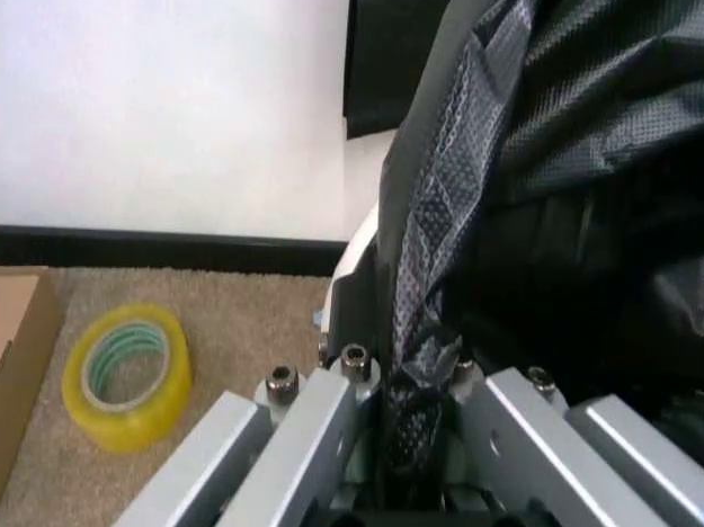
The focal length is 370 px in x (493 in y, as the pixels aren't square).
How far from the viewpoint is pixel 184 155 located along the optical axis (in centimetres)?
42.0

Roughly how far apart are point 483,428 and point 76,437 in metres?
0.468

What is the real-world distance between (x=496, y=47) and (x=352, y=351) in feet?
0.211

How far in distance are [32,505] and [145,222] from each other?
252 mm

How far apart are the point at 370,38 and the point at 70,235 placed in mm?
422

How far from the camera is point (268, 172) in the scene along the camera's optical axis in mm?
447

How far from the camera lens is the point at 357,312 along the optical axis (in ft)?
0.369

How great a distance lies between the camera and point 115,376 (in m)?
0.430

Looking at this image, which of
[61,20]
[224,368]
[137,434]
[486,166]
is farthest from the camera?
[224,368]

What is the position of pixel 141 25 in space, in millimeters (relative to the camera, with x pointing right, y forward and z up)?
(-195, 336, 165)

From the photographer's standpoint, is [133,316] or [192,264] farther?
[192,264]

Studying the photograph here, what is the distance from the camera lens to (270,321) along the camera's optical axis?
0.500 metres

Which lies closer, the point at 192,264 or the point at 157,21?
the point at 157,21

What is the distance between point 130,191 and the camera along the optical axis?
44.0 centimetres

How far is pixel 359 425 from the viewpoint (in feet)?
0.290

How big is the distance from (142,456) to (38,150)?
0.275m

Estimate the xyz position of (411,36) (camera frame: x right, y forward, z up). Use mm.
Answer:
(54, 329, 153)

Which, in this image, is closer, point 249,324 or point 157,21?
point 157,21

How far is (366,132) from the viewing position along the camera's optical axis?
381mm

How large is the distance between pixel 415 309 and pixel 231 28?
34.2 centimetres

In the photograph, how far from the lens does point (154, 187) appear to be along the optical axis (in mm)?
441

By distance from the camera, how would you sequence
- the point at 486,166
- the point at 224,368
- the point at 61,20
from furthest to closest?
the point at 224,368 → the point at 61,20 → the point at 486,166

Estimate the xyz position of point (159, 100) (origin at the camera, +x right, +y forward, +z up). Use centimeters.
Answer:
(-20.1, 37.9, 12.7)
